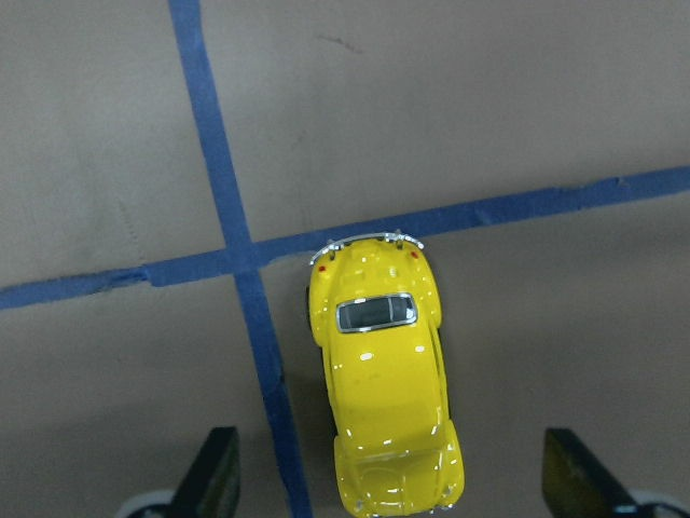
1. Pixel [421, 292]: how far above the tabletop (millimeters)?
24 millimetres.
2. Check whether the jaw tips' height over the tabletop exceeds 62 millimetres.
No.
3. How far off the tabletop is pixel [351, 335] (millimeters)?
32 millimetres.
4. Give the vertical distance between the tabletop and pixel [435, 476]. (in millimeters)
29 millimetres.
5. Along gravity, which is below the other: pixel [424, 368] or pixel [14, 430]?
Pixel [14, 430].
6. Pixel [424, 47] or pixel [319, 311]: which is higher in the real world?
Pixel [319, 311].
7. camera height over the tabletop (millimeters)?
192 millimetres.
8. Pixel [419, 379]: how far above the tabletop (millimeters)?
35 millimetres.
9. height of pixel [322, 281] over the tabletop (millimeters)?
18 millimetres.
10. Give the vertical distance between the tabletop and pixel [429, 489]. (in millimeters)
28 millimetres.
